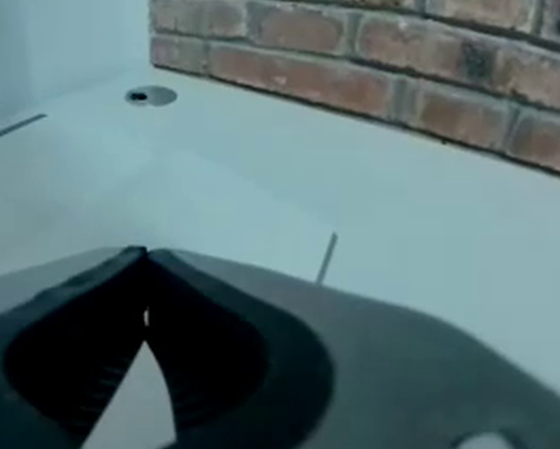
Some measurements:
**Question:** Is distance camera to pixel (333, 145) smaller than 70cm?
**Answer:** Yep.

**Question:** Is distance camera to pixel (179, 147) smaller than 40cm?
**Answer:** Yep.

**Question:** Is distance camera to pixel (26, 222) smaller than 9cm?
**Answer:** Nope.

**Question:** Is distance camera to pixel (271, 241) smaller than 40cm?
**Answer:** Yep.

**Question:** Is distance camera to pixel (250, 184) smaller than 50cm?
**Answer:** Yep.

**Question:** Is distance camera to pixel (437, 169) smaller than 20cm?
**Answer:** Nope.

